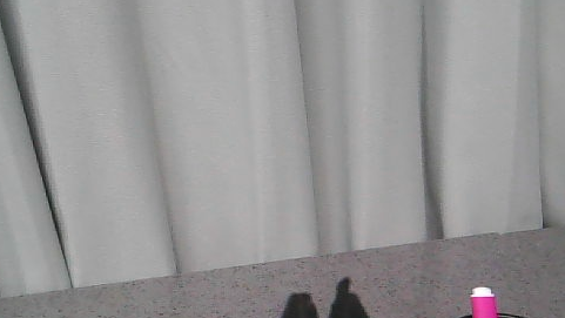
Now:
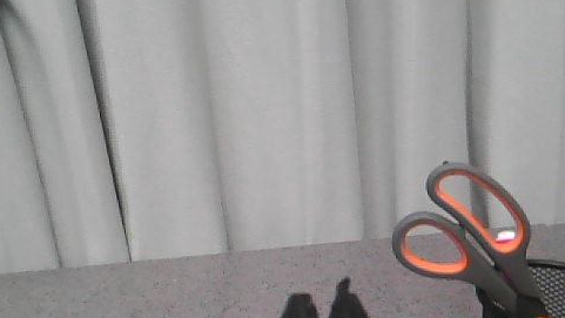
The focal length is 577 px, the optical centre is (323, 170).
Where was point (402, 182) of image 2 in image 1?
[357, 197]
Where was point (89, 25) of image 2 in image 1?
[14, 41]
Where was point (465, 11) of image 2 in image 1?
[421, 21]
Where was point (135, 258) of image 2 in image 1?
[77, 285]
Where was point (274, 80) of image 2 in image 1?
[222, 95]
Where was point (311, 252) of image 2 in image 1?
[265, 272]
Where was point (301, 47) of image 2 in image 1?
[250, 64]
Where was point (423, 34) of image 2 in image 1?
[378, 48]
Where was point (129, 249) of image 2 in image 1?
[70, 275]
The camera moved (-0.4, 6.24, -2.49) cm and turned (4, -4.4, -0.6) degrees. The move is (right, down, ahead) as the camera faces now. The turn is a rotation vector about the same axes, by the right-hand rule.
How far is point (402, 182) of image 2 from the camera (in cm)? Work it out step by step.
Match in image 1: (357, 197)
Lens distortion: small
Corrected for the turn = (357, 197) rotated by (-4, 4.4, 0.6) degrees = (402, 239)
Parallax in y = 239 − 182 = 57 px
Pixels from centre = 239 − 170 = 69 px
Depth = (focal length × move down − pixels from centre × move ahead) / parallax = (577 × 6.24 − 69 × (-2.49)) / 57 = (3600.48 − (-171.81)) / 57 = 3772.29 / 57 = 66.2 cm
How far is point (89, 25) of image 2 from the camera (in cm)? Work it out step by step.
Match in image 1: (14, 41)
Lens distortion: small
Corrected for the turn = (14, 41) rotated by (-4, 4.4, 0.6) degrees = (73, 84)
Parallax in y = 84 − 25 = 59 px
Pixels from centre = 84 − 170 = -86 px
Depth = (focal length × move down − pixels from centre × move ahead) / parallax = (577 × 6.24 − (-86) × (-2.49)) / 59 = (3600.48 − 214.14) / 59 = 3386.34 / 59 = 57.4 cm
